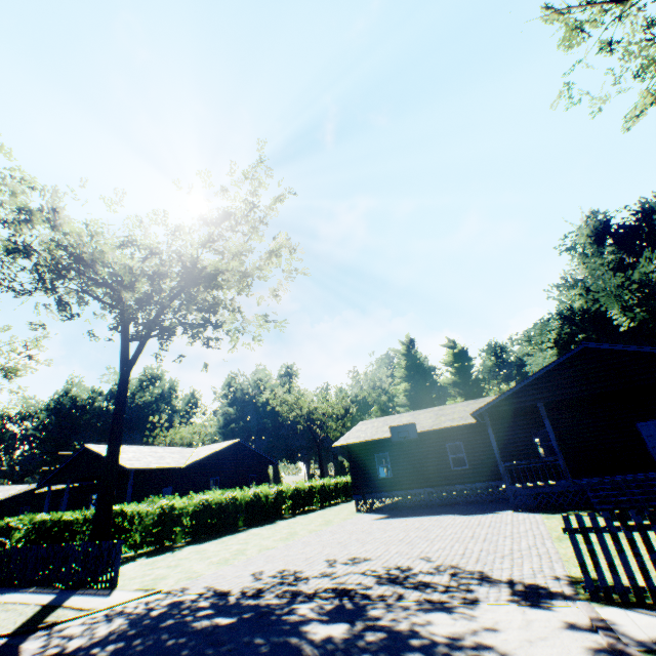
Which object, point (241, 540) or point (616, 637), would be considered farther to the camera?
point (241, 540)

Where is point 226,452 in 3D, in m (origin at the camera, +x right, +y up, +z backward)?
(-9.38, -11.45, -30.16)

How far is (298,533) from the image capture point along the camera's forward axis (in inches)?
652

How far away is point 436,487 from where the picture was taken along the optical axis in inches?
824

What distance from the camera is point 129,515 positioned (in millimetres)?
16266

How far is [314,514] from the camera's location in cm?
2536

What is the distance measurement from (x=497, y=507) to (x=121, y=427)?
62.7ft

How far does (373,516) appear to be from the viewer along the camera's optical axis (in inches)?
777

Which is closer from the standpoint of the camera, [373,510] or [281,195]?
[281,195]

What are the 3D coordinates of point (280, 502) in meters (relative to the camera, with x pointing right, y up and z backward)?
(-3.88, -14.21, -26.67)

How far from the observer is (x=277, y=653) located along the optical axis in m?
4.85

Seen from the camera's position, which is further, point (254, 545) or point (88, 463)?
point (88, 463)

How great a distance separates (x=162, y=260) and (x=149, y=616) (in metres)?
16.2

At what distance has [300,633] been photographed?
5352mm

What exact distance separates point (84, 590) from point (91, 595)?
913 mm

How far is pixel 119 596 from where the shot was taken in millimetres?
8852

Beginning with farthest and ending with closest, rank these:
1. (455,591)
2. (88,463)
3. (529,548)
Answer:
(88,463) > (529,548) > (455,591)

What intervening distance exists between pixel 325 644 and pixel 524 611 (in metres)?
3.25

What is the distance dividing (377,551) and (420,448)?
12508 millimetres

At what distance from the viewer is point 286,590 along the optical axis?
7.88 m

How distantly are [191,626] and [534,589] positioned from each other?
6.51 m

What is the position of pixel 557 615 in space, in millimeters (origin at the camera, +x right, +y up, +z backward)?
(3528, -4427, -5051)

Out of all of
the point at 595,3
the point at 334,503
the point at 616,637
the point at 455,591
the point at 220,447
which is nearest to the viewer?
the point at 616,637
